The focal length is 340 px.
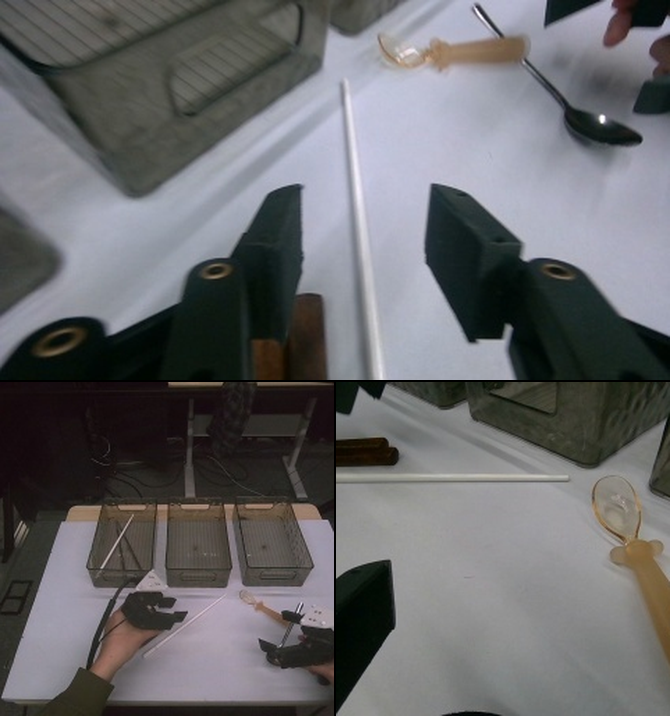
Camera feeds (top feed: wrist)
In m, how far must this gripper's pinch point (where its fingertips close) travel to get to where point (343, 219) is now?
0.065

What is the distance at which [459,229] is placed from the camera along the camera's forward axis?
0.263 feet

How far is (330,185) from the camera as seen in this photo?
18.6cm

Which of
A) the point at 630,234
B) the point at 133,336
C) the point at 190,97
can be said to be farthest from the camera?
the point at 630,234

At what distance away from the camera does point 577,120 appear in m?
0.241

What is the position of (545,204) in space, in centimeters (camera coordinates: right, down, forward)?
(12.6, 0.9, 20.2)

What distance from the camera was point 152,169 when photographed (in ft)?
0.518

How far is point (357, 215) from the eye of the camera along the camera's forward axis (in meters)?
0.178

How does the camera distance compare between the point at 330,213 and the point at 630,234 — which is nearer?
the point at 330,213

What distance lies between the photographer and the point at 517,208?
197 mm

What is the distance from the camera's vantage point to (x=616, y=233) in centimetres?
19.8

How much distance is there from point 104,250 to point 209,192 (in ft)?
0.169

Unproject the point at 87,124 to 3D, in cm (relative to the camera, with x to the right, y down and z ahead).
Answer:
(-8.9, -2.3, 12.3)

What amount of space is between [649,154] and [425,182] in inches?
7.03

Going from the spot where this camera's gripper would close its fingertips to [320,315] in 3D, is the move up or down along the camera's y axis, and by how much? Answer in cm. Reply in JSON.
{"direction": "down", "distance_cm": 4.5}

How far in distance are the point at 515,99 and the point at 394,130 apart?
0.354 ft

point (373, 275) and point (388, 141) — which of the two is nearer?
point (373, 275)

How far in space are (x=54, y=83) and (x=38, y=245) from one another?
6.6 centimetres

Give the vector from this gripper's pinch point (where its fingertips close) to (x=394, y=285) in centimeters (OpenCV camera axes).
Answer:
(1.8, 3.9, 4.9)

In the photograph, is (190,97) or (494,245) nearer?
(494,245)

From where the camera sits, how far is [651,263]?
191 mm

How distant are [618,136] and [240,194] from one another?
245 millimetres

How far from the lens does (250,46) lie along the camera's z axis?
0.162 meters

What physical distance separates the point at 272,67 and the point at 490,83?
0.555ft

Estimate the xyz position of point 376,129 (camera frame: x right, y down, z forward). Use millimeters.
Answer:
(27, -37, 214)

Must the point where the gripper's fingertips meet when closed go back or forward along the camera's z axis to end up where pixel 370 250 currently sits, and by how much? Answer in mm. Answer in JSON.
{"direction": "forward", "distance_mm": 57}

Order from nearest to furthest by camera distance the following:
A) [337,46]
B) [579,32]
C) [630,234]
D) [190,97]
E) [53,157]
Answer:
[190,97] < [53,157] < [630,234] < [337,46] < [579,32]
